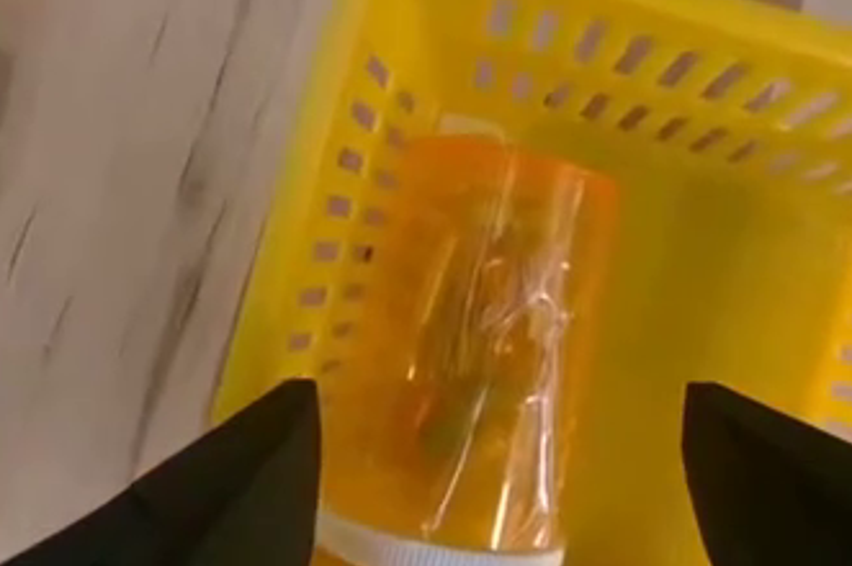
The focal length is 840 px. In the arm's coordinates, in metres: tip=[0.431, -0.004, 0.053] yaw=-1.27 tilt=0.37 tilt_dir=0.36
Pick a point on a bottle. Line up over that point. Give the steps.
Bottle: at (482, 376)
Spot straight below the gripper: (505, 390)
Error right in the picture ≈ -0.004 m
Error up in the picture ≈ 0.002 m
Picture right, in the arm's axes = (cos(yaw), sin(yaw)) = (cos(-1.27), sin(-1.27)) = (0.296, -0.955)
Picture up, in the arm's axes = (-sin(yaw), cos(yaw)) = (0.955, 0.296)
Move = error right × picture right + error up × picture up = -0.004 × (0.296, -0.955) + 0.002 × (0.955, 0.296) = (0.001, 0.004) m
New position = tip + move = (0.431, -0.004) + (0.001, 0.004) = (0.432, 0.000) m
Length of the move = √(0.001² + 0.004²) = 0.004 m
Lined up to begin with (within 0.02 m)? 0.004 < 0.02, so yes
